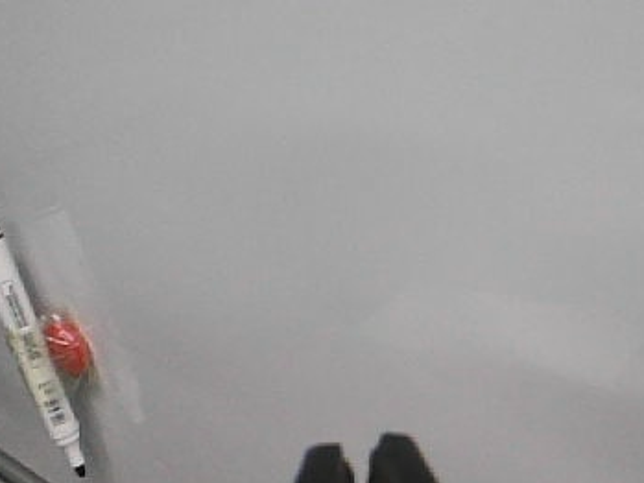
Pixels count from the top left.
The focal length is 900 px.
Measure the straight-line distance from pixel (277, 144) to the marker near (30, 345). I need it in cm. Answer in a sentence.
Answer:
From pixel (277, 144) to the marker near (30, 345) it is 19.8 centimeters.
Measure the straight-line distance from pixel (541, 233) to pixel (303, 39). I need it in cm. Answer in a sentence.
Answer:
From pixel (541, 233) to pixel (303, 39) it is 9.1 centimeters.
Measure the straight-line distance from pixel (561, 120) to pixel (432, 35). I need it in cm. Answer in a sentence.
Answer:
From pixel (561, 120) to pixel (432, 35) it is 4.2 centimeters.
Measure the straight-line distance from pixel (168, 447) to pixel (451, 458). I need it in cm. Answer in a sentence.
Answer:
From pixel (168, 447) to pixel (451, 458) it is 17.5 centimeters.
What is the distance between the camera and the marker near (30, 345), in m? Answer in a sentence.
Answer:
In camera coordinates, the marker near (30, 345) has a depth of 0.429 meters.
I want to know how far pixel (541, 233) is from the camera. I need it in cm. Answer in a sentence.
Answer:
Measured from the camera, pixel (541, 233) is 24.0 centimeters away.
